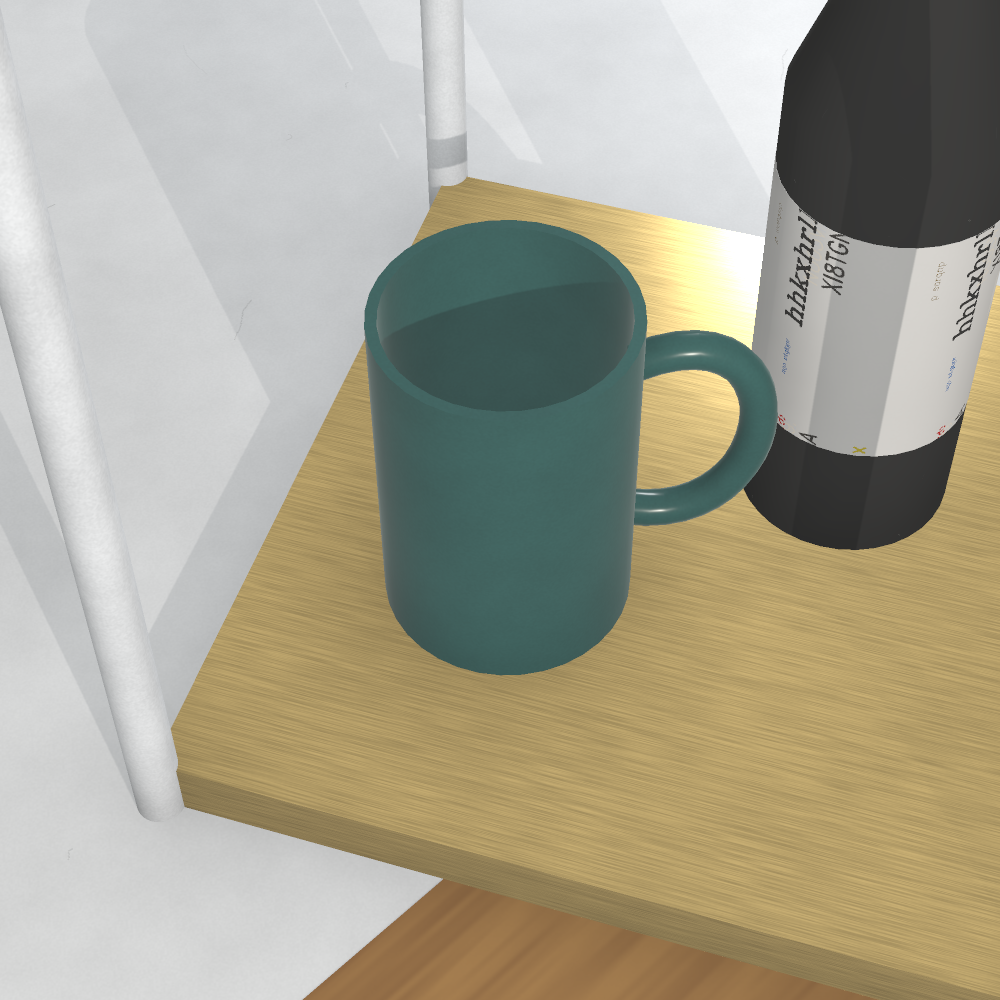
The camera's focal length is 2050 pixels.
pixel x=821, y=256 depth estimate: 49.9 cm
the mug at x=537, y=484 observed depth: 48.9 cm
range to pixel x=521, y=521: 49.8 cm
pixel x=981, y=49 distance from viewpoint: 45.6 cm
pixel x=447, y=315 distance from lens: 53.0 cm
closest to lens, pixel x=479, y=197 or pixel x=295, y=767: pixel x=295, y=767
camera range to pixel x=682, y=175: 70.3 cm
